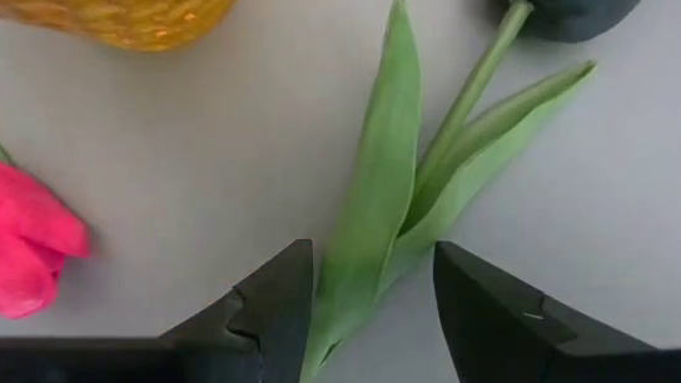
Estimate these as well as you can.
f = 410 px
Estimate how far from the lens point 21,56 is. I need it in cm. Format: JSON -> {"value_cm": 11.8}
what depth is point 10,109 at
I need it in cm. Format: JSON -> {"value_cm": 12.0}
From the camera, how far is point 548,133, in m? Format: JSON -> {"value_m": 0.108}
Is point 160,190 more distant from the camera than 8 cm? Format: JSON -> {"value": true}
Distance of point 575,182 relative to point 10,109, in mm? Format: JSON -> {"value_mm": 165}
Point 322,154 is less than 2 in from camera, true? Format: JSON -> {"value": false}
